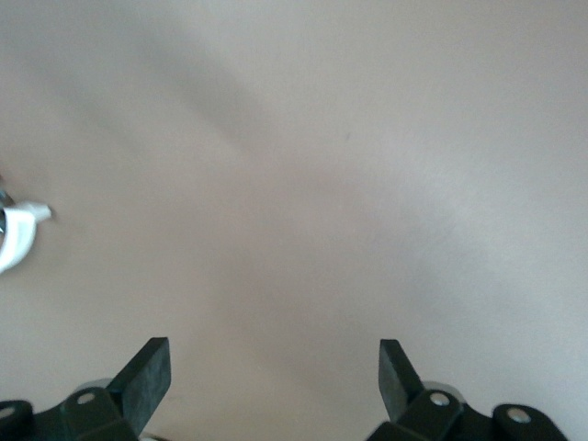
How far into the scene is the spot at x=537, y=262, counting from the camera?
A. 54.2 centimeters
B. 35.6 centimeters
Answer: B.
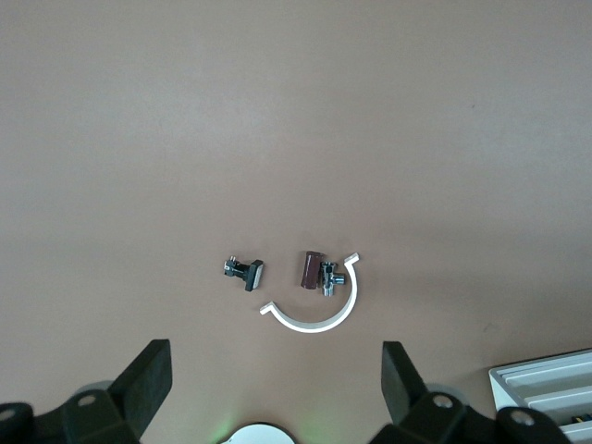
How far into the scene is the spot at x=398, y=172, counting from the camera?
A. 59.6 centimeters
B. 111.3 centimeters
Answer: A.
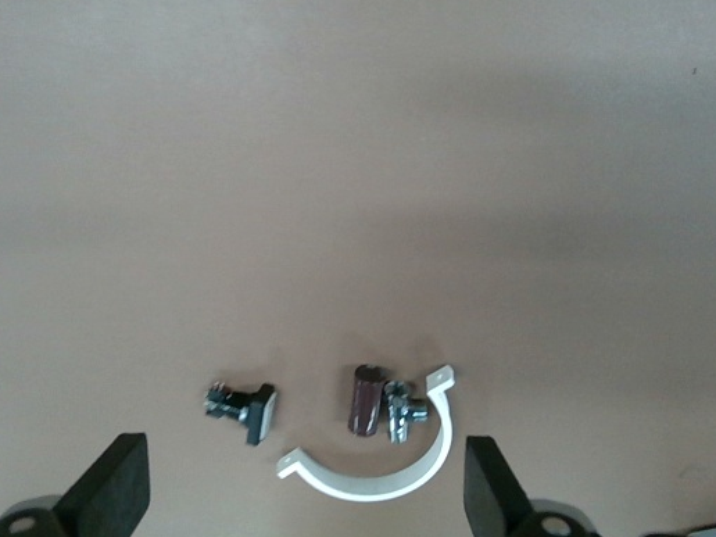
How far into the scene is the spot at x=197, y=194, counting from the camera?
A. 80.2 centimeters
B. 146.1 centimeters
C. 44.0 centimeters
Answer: C.
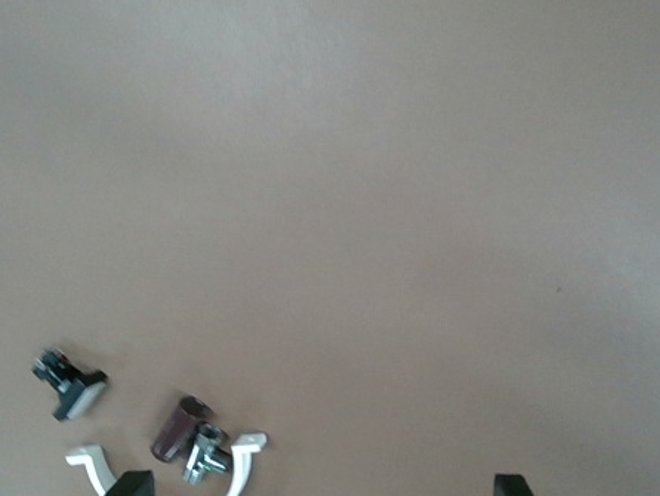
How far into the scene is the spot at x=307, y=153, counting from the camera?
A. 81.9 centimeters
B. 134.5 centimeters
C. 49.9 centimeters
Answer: C.
